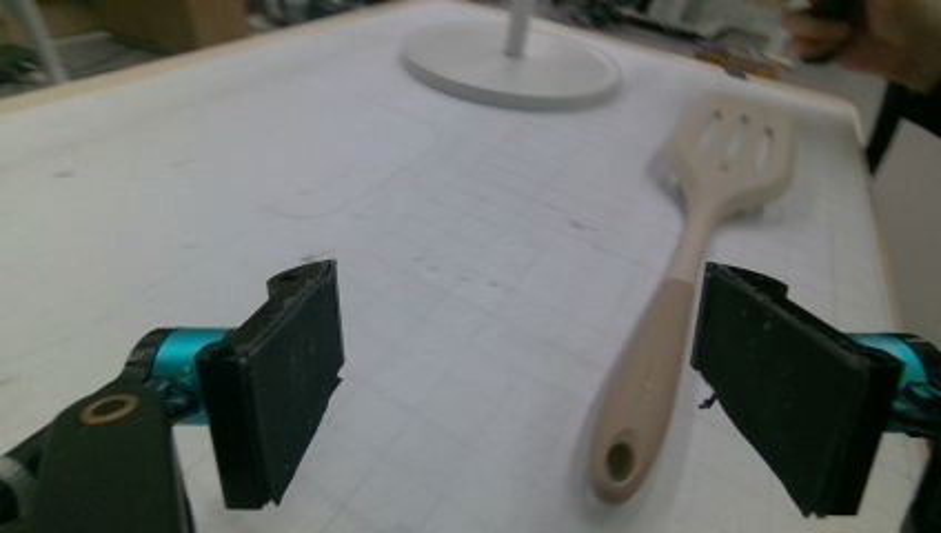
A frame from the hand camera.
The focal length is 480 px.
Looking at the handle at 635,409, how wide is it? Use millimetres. approximately 23 millimetres
